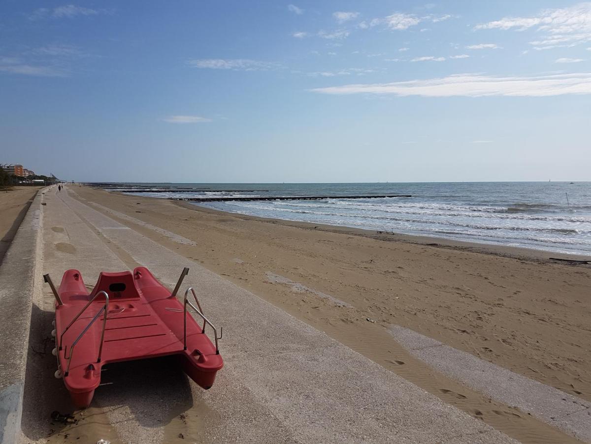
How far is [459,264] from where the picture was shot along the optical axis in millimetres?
11047

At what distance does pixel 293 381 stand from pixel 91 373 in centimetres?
173

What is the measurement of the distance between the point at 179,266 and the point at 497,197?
5018 centimetres

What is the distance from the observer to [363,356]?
181 inches

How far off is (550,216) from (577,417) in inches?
1042

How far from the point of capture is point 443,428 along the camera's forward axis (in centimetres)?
325

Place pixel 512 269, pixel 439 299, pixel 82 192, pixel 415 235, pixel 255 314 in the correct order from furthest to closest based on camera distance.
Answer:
pixel 82 192, pixel 415 235, pixel 512 269, pixel 439 299, pixel 255 314

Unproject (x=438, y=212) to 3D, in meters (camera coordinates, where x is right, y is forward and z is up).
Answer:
(10.49, 30.22, 0.67)

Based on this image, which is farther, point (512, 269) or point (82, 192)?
point (82, 192)

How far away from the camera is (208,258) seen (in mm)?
10258

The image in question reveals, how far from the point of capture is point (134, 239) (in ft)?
40.3

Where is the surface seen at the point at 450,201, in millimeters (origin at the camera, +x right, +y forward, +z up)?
(17402, 46156, 2344)

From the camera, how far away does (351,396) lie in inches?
143

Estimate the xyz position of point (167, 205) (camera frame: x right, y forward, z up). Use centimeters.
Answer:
(-1128, 3625, 141)

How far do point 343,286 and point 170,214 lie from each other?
2117 cm

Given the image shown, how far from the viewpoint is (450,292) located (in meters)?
8.11

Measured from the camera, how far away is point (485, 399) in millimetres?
3814

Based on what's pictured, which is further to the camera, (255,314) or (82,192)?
(82,192)

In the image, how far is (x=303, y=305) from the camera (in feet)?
21.6

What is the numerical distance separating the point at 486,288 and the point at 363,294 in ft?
9.50

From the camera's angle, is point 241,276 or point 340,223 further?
point 340,223

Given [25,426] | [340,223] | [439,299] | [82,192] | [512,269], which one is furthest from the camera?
[82,192]

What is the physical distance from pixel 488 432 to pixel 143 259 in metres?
7.75
